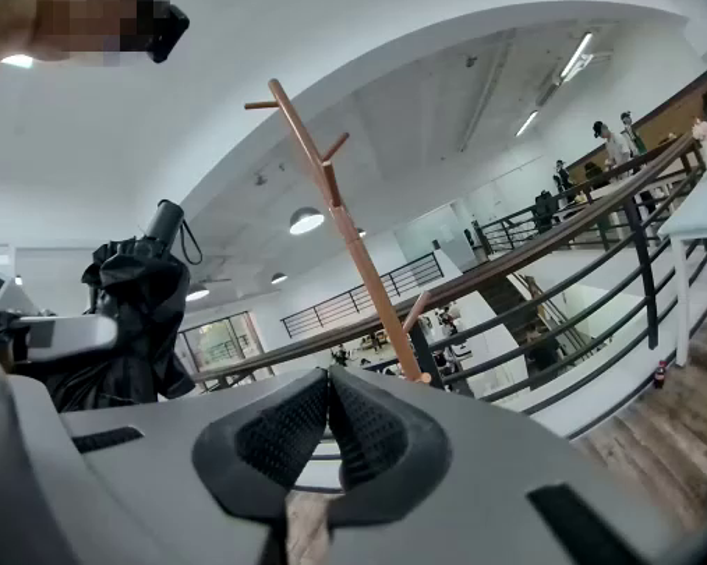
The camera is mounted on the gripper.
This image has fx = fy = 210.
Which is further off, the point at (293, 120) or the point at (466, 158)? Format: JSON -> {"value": "point at (466, 158)"}
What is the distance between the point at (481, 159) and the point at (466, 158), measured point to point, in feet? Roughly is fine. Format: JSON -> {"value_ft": 2}
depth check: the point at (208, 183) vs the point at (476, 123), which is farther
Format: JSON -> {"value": "point at (476, 123)"}
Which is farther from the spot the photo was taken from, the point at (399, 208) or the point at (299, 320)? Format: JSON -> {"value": "point at (299, 320)"}
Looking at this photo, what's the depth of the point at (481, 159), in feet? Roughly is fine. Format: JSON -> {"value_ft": 19}
